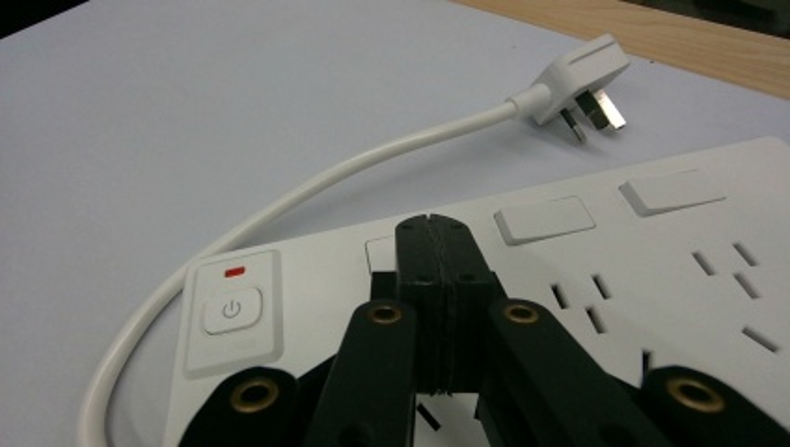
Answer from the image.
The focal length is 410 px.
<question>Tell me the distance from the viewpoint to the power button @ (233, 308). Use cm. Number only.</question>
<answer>12.3</answer>
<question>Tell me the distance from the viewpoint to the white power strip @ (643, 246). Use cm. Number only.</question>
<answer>12.3</answer>
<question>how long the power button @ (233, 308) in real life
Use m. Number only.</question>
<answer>0.018</answer>
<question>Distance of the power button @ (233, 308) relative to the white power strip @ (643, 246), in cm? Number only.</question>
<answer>12.7</answer>
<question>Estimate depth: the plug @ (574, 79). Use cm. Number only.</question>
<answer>16.4</answer>
